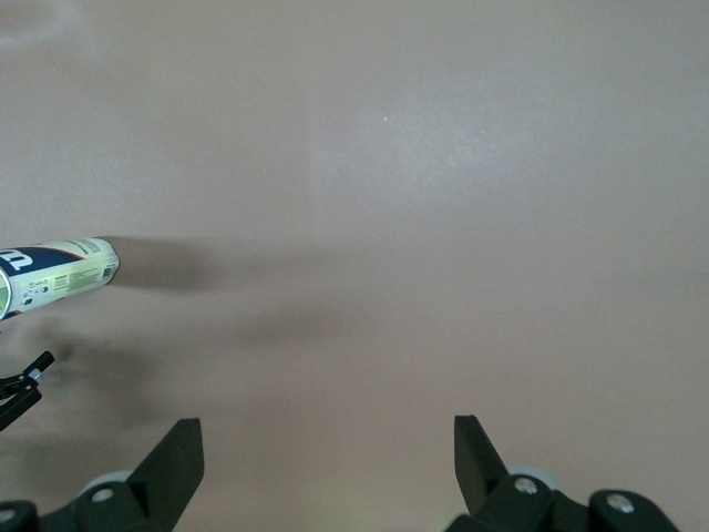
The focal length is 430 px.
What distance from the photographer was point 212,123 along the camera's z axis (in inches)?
23.43

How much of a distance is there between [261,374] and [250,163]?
1.029 feet

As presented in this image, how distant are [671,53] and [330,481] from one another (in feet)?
2.593

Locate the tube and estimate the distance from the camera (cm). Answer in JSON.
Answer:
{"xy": [61, 277], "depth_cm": 48.6}

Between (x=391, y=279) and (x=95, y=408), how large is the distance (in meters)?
0.506

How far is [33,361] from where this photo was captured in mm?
652

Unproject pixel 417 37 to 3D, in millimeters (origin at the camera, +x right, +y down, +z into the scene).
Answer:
(81, -310, 572)

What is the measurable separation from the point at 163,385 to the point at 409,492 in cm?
42.4

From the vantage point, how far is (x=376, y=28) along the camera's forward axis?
0.571 metres

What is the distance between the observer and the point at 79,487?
2.267ft

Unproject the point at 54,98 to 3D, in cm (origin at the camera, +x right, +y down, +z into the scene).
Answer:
(-42.2, -23.7, 59.3)

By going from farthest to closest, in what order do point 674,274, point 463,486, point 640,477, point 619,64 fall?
point 640,477, point 674,274, point 619,64, point 463,486

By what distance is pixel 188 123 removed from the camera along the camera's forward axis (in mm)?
596

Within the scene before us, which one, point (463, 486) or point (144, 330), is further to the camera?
point (144, 330)

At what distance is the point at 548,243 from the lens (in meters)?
0.615

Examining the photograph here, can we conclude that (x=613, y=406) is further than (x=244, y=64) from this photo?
Yes

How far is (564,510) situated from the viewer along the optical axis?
0.101 meters

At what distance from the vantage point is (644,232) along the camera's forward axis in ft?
2.001
